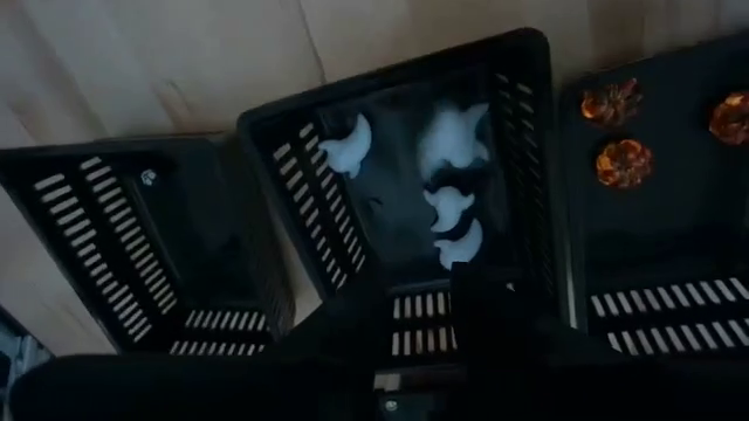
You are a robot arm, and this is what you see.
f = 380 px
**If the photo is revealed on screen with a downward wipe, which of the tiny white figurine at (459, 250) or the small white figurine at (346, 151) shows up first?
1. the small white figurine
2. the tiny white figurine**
1

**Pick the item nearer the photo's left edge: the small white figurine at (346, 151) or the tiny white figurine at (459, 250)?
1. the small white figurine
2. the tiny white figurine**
1

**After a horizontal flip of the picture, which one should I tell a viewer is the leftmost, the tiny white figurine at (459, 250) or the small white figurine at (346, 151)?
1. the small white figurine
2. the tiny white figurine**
2

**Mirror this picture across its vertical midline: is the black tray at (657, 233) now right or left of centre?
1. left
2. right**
1

